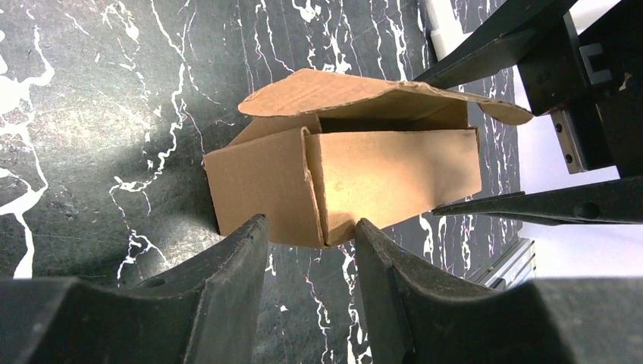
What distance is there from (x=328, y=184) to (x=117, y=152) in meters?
0.111

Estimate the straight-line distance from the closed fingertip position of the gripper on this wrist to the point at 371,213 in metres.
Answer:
0.031

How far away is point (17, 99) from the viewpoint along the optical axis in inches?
5.50

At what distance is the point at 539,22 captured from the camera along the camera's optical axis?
16.4 cm

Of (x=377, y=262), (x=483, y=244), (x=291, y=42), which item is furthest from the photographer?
(x=483, y=244)

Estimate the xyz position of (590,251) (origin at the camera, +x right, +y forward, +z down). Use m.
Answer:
(0.515, 0.607, 0.124)

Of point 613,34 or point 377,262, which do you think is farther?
point 613,34

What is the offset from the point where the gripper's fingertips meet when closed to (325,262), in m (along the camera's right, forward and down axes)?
(0.011, 0.119, 0.045)

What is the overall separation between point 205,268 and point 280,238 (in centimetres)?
7.3

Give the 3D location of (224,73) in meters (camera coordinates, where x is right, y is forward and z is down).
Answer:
(-0.058, 0.207, -0.070)

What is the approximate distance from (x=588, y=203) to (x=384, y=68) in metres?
0.225

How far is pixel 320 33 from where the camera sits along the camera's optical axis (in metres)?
0.266

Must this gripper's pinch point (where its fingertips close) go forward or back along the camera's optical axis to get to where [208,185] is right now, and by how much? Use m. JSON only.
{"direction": "forward", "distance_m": 0.050}

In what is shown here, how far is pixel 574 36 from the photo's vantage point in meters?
0.168

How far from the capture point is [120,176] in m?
0.167

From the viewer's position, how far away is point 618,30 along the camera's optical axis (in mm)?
156

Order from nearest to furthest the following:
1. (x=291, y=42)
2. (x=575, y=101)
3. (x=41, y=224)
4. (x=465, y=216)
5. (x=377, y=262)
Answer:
(x=377, y=262)
(x=41, y=224)
(x=575, y=101)
(x=291, y=42)
(x=465, y=216)

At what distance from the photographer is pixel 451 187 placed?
0.711 ft

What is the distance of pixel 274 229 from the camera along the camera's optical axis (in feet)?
0.526

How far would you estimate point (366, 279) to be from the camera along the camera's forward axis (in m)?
0.116

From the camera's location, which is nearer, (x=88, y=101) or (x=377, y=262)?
(x=377, y=262)

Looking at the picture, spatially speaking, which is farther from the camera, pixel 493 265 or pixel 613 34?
pixel 493 265

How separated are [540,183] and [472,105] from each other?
0.940 feet

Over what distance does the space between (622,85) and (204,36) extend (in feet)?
0.744

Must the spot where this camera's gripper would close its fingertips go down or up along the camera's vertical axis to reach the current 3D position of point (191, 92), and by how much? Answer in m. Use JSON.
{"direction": "up", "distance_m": 0.072}

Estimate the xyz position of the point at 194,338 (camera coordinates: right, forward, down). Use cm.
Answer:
(-2.3, 6.1, 2.9)

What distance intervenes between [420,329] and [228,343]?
51mm
